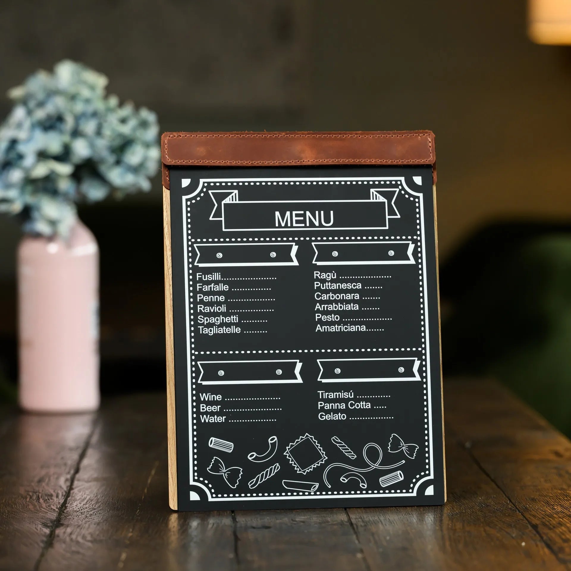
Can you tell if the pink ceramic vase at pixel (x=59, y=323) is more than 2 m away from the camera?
No
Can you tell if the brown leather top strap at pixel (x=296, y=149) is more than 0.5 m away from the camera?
Yes
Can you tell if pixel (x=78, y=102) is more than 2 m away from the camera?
No
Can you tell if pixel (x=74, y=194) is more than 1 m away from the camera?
Yes
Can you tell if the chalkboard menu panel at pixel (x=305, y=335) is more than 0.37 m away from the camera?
Yes
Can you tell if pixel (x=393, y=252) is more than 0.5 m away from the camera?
Yes
